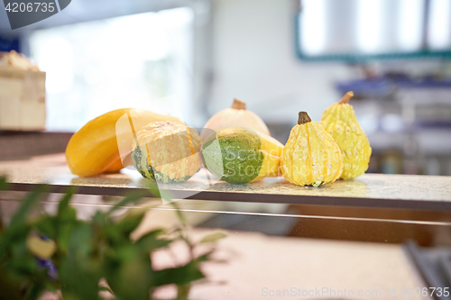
need width of the green leaf at [152, 241]
Use cm.
1.7
I need the width of the curved yellow squash at [106, 140]. Use cm.
7.9
Quick check: how far is the curved yellow squash at [106, 140] from the green leaf at [152, 241]? Use cm.
22.6
